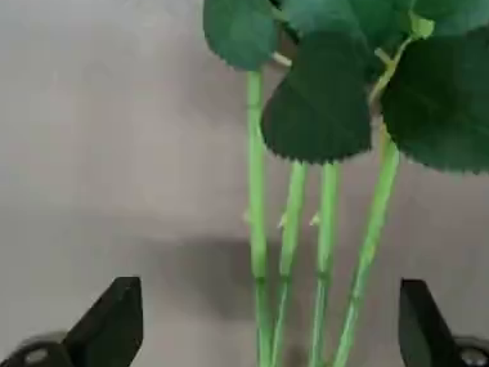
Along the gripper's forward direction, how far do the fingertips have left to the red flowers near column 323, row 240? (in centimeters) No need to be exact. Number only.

3

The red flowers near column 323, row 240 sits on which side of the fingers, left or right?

right

